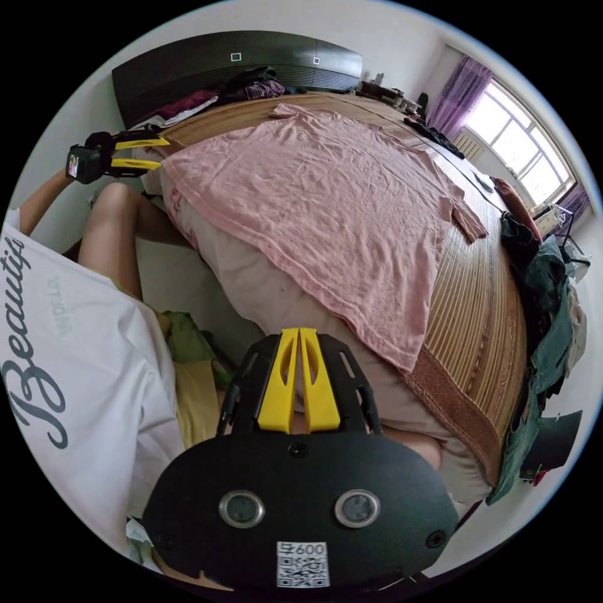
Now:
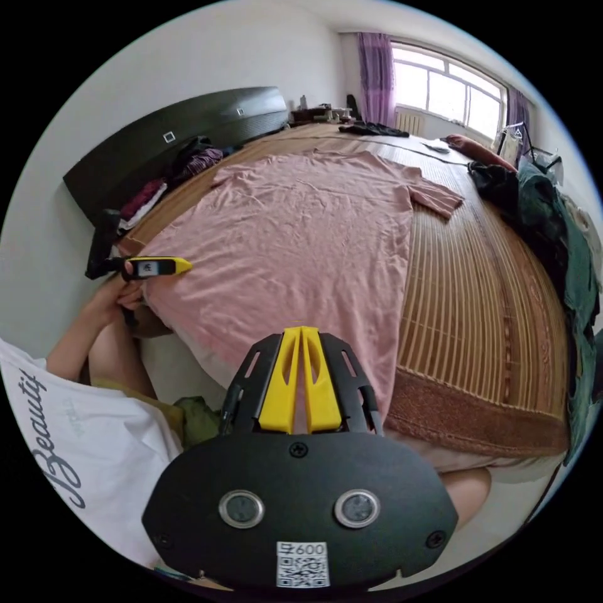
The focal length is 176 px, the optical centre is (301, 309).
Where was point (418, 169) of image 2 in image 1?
[462, 192]
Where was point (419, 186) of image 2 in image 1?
[459, 205]
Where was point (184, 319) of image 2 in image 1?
[240, 228]
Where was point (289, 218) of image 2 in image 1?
[359, 179]
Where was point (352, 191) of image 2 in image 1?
[409, 183]
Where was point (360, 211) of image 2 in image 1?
[415, 202]
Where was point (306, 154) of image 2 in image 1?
[371, 127]
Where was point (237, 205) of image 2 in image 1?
[304, 144]
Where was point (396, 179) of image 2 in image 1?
[443, 190]
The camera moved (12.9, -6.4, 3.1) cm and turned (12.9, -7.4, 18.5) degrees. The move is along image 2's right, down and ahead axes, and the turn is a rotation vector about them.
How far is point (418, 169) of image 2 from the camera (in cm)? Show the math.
Match in image 1: (462, 192)
Lens distortion: too large to triangulate
Depth by eye ≈ 50.7 cm
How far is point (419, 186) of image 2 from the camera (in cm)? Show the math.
Match in image 1: (459, 205)
Lens distortion: too large to triangulate
Depth by eye ≈ 45.9 cm
